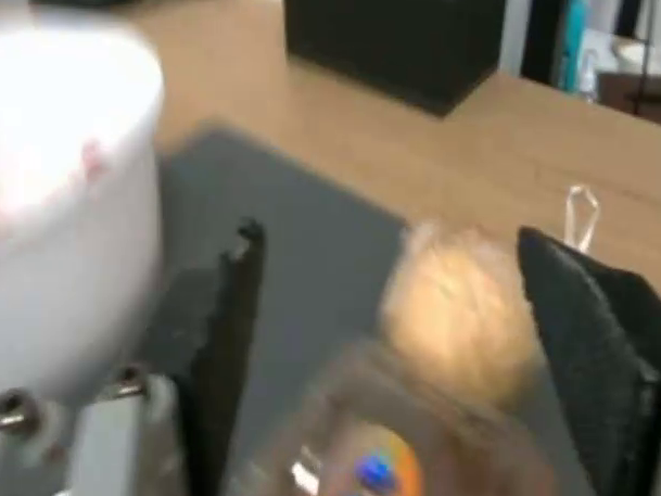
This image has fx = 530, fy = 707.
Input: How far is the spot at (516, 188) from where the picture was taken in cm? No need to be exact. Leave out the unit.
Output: 37
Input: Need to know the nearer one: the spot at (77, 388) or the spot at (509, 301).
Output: spot at (509, 301)
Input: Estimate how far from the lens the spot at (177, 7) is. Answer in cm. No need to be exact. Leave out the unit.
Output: 62
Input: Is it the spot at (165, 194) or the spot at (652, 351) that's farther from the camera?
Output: spot at (165, 194)
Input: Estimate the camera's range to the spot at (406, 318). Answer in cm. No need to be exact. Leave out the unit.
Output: 25
